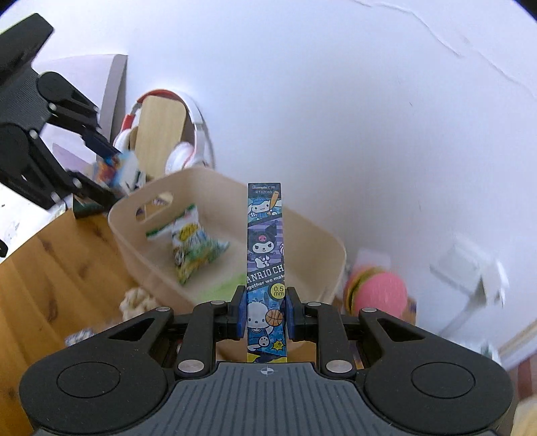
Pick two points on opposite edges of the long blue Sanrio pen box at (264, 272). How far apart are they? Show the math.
True size ≈ 1.9 cm
Opposite edges: (246, 273), (284, 272)
Size in the image = sqrt((284 - 246)^2 + (273 - 272)^2) = 38 px
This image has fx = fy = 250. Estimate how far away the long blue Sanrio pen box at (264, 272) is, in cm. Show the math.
Depth = focal length * true size / size in the image = 250 * 1.9 / 38 = 12.5 cm
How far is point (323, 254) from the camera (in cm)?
37.5
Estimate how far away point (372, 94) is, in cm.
30.2
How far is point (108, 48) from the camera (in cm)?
42.9
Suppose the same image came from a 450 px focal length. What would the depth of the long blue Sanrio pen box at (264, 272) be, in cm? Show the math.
Depth = focal length * true size / size in the image = 450 * 1.9 / 38 = 22.5 cm
